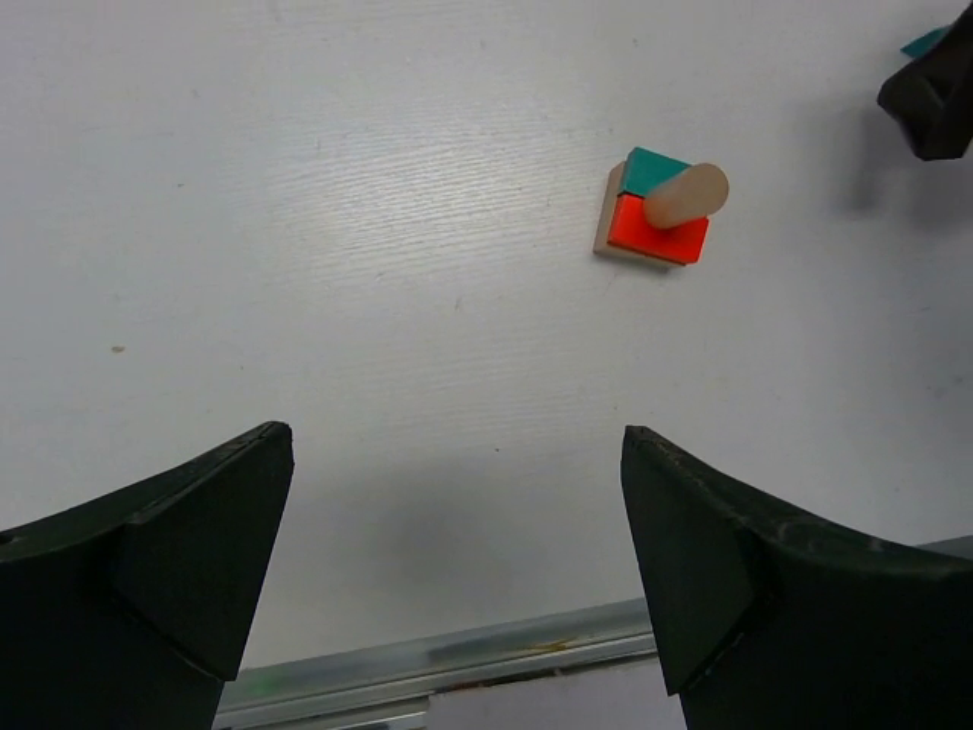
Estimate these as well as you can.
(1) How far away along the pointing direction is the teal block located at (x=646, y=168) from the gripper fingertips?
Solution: Something like 0.207 m.
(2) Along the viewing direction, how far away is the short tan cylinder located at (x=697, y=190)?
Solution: Roughly 0.276 m.
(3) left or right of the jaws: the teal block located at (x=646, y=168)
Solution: Easy: right.
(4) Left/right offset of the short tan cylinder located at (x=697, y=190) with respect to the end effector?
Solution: Something like 0.107 m right.
